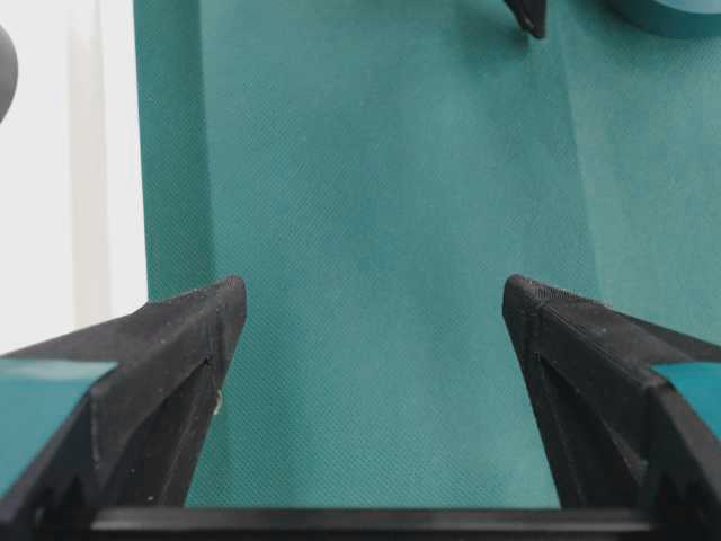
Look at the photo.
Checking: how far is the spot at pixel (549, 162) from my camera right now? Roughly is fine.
26 cm.
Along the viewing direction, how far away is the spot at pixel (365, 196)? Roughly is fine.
26 cm.
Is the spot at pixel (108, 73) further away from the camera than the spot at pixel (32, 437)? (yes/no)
Yes.
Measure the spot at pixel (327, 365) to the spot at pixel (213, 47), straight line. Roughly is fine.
13 cm.
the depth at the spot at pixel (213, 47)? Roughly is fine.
27 cm.
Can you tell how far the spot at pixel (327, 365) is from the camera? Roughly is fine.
25 cm.
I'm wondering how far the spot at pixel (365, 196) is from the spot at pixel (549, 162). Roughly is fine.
7 cm.
